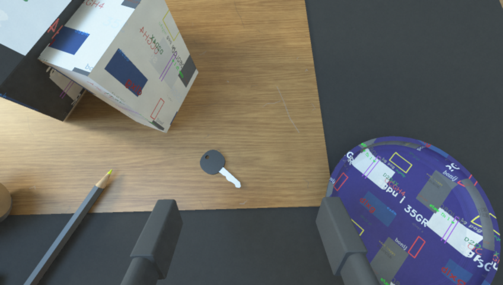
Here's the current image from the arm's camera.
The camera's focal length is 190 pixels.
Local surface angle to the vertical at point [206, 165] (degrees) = 90
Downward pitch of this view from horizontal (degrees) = 73
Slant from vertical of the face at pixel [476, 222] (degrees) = 55
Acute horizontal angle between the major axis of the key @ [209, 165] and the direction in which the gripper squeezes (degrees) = 42
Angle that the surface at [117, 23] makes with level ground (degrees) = 0
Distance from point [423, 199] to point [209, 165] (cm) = 20
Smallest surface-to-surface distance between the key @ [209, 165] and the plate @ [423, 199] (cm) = 7
